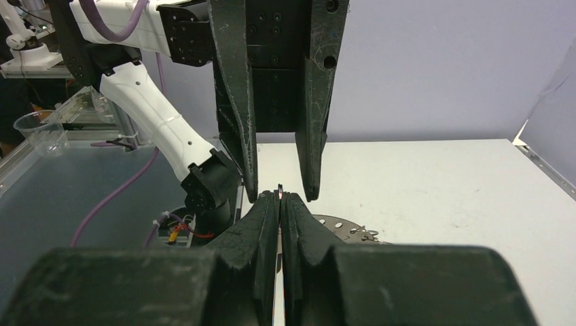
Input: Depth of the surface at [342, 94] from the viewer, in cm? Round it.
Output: ~72 cm
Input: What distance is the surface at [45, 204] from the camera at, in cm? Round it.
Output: ~60 cm
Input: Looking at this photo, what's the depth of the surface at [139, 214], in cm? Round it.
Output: ~58 cm
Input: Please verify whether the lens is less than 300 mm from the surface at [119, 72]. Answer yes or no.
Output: No
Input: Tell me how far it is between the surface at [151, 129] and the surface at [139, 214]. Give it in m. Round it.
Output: ~0.21 m
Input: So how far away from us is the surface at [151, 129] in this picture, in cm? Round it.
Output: ~46 cm
